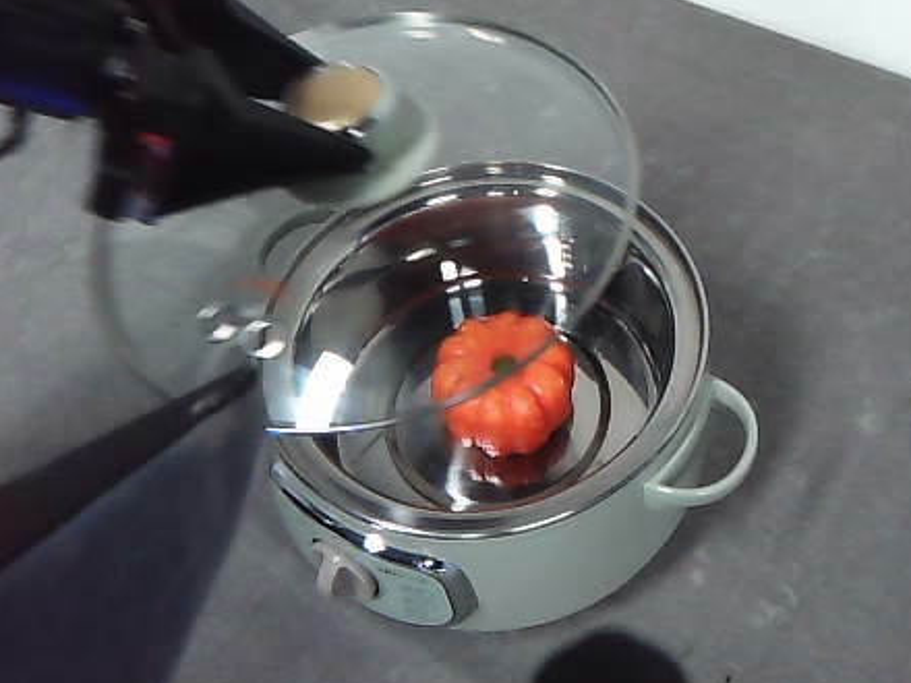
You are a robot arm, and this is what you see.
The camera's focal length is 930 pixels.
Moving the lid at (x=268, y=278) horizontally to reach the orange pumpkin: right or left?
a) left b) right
b) right
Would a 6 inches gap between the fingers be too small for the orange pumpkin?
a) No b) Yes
a) No
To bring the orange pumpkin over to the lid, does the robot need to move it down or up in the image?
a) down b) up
b) up
